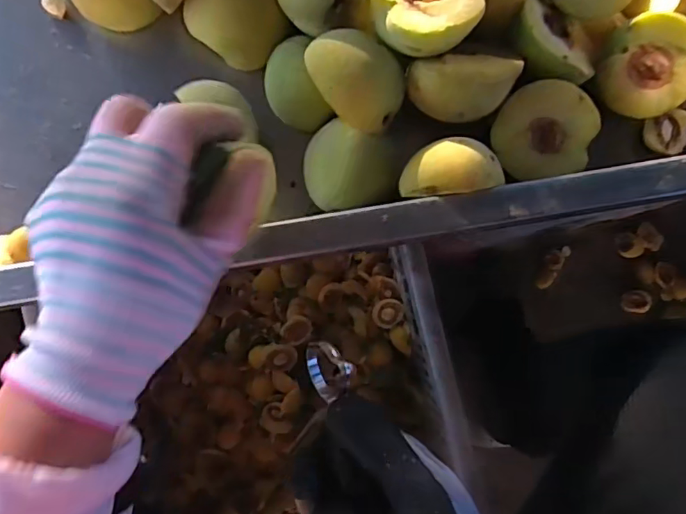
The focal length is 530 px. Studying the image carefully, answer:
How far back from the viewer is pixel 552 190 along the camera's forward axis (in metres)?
0.30

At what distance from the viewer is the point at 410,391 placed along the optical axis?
0.57 metres

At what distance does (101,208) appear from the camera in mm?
216

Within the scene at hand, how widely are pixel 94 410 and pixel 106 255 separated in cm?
6.7

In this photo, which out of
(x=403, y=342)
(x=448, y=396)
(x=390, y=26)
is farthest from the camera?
(x=403, y=342)

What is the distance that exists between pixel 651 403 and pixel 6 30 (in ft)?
1.57

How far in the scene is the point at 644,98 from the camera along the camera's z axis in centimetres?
33.7

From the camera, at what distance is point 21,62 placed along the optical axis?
37.7cm

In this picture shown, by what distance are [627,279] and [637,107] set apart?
0.46 metres

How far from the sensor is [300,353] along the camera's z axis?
0.57 meters

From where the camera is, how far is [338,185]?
12.95 inches

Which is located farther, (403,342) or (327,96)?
(403,342)

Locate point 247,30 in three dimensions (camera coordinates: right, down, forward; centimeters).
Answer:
(-5.9, -14.1, 34.7)

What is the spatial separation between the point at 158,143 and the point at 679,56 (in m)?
0.31

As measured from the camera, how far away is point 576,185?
302mm

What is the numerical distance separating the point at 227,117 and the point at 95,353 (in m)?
0.12

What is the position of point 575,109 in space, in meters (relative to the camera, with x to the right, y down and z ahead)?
(0.140, -0.087, 0.318)

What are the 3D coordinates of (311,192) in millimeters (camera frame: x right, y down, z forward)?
(-19, -40, 341)

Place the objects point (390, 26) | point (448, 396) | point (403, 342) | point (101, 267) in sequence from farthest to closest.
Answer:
point (403, 342)
point (448, 396)
point (390, 26)
point (101, 267)

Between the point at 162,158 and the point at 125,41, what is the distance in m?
0.21

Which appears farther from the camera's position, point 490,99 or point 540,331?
point 540,331

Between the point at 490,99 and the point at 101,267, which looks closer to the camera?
the point at 101,267

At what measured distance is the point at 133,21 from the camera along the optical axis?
368 millimetres
